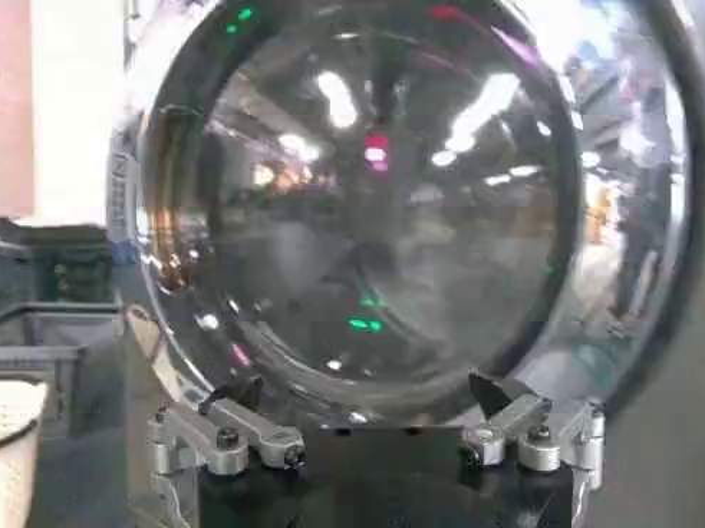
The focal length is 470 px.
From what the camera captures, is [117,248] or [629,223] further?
[117,248]

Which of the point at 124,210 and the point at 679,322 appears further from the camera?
the point at 124,210

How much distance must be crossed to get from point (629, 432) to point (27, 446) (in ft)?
2.432

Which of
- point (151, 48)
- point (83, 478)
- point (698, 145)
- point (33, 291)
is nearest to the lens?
point (698, 145)

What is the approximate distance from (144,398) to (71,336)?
966 millimetres

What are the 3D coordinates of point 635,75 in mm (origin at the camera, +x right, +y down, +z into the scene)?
(197, -131, 328)

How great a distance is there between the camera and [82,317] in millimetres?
1417

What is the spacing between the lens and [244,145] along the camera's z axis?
1.725 feet

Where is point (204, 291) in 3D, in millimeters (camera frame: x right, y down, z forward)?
(-167, 32, 525)

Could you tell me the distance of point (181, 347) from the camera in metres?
0.484

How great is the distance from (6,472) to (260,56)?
62.2 cm

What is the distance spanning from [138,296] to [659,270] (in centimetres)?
47.9

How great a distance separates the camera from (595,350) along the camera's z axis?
0.366 meters

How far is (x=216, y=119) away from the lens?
0.517 metres

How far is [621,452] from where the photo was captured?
375mm

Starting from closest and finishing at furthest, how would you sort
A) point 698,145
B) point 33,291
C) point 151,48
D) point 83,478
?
1. point 698,145
2. point 151,48
3. point 83,478
4. point 33,291

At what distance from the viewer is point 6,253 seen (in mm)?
1679

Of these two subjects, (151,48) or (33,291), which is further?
(33,291)

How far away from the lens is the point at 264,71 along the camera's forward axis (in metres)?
0.505

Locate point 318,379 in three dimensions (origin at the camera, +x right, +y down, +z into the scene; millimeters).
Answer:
(-37, 122, 494)

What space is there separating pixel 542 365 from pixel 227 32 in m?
0.433

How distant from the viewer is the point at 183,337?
1.611ft

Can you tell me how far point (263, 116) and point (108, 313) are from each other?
1156mm
